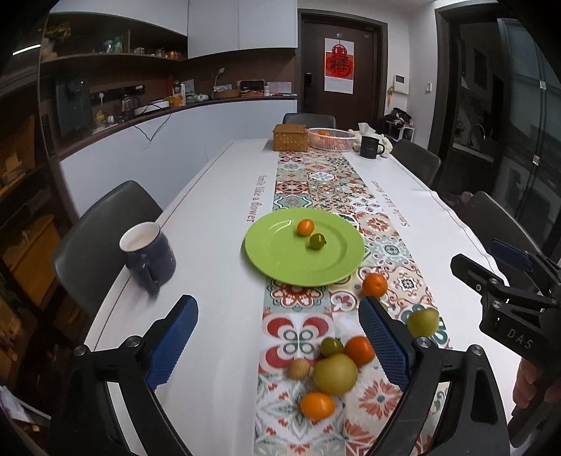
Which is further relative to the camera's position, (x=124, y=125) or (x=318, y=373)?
(x=124, y=125)

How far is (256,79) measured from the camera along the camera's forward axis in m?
1.74

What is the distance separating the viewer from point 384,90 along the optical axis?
170.1 centimetres

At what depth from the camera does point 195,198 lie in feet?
1.90

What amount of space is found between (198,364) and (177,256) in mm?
225

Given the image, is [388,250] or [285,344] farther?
[388,250]

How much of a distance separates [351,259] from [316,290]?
86 mm

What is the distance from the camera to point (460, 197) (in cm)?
171.1

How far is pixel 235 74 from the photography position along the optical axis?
66.81 inches

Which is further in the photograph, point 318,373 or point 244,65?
point 244,65

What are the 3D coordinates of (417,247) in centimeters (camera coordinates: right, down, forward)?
(30.4, 1.9, 40.2)

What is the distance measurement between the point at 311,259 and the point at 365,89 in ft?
8.10

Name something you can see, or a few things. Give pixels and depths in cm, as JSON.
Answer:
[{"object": "green pear", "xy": [423, 321], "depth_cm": 22.4}, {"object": "wicker box", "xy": [290, 136], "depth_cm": 89.0}, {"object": "small green fruit", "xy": [317, 241], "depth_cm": 38.5}, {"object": "large yellow-green fruit", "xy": [335, 373], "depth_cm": 18.4}, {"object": "green plate", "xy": [277, 260], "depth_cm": 37.2}, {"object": "small brown fruit", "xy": [299, 368], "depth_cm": 20.9}]

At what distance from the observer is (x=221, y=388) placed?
205 mm

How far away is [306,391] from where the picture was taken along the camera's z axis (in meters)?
0.20

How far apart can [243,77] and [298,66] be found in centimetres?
57.1

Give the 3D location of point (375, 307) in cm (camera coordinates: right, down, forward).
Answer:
(4.9, 3.5, 9.6)

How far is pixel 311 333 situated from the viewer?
0.27 m
